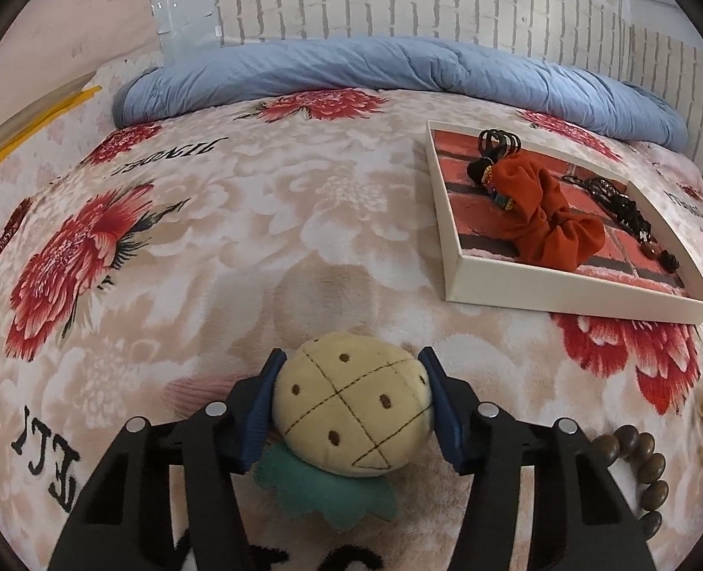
Order the spot at (178,455) and the spot at (363,67) by distance to the camera: which is closest?
Answer:
The spot at (178,455)
How far off is the spot at (532,333) from whoever took this picture?
Answer:
14.0 cm
distance from camera to the spot at (507,203)?
Answer:
15.6 cm
